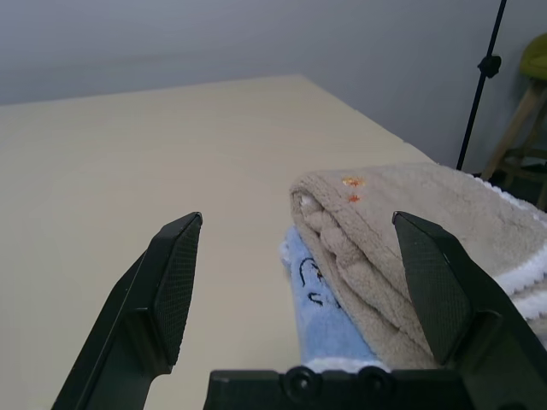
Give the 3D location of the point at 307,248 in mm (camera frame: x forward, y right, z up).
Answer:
(235, 27, -31)

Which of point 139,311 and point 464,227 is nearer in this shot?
point 139,311

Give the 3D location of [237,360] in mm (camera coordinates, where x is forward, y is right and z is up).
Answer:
(220, -21, -103)

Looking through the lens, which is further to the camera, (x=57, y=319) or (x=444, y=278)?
(x=57, y=319)

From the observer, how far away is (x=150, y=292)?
3.27 inches

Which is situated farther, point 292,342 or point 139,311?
point 292,342

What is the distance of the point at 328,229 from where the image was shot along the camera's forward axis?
0.201 meters

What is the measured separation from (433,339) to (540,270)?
0.092 metres

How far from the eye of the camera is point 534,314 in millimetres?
142

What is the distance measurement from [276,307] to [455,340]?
0.601 feet

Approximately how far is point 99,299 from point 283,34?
95.6 cm

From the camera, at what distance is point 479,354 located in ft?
0.256

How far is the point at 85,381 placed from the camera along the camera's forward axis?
6.3cm

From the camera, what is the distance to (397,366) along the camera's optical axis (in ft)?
0.509

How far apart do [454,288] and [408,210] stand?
0.106 metres

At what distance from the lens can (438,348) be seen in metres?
0.090

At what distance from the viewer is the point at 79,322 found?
245 mm
